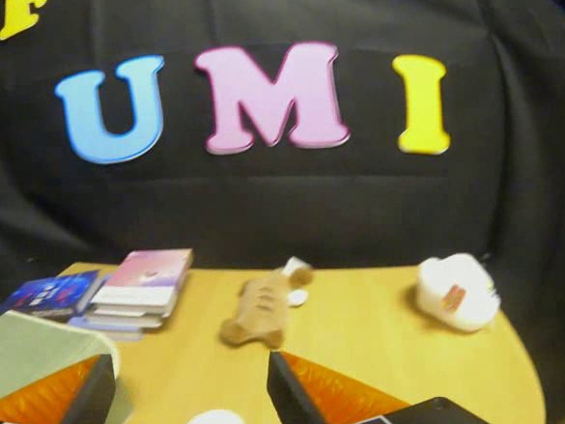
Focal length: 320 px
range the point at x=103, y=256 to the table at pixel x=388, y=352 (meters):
0.857
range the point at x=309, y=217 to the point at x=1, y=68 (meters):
1.104
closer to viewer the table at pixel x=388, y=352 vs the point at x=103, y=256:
table at pixel x=388, y=352
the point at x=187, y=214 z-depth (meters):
0.823
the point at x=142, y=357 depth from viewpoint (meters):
0.473
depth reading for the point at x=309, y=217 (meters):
0.842
